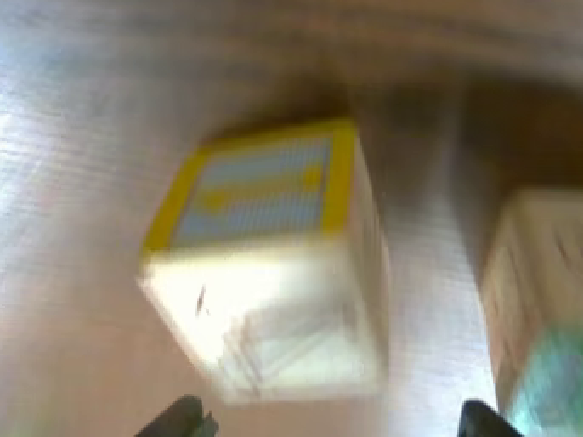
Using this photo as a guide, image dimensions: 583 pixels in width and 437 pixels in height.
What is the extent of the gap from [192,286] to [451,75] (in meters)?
0.049

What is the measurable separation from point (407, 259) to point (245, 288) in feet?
0.141

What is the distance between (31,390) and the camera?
158 mm

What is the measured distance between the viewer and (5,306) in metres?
0.134

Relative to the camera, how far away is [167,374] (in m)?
0.144

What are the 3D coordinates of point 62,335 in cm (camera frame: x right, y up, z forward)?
(-5.6, -2.9, 13.9)

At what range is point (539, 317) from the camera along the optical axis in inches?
3.06

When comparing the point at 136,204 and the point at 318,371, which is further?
the point at 136,204

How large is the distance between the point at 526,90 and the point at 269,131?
4.1 cm

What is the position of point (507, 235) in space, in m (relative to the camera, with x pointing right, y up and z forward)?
(0.038, -0.003, 0.095)

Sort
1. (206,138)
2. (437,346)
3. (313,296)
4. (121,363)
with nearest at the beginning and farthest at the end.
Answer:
1. (313,296)
2. (206,138)
3. (437,346)
4. (121,363)

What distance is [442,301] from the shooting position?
113 mm

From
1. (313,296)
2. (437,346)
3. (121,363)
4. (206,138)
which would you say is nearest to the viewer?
(313,296)

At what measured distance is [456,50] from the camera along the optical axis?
3.11 inches

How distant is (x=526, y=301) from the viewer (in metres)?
0.084

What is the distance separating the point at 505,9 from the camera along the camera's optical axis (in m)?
0.074

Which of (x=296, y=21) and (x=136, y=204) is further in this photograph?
(x=136, y=204)

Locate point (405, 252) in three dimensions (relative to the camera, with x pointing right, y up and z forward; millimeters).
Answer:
(22, -7, 106)

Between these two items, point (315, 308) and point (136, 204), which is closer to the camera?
point (315, 308)

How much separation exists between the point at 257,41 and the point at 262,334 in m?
0.043

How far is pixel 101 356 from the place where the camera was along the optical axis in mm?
142

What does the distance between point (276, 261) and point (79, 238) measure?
0.060 m

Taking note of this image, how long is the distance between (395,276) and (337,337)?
0.117ft
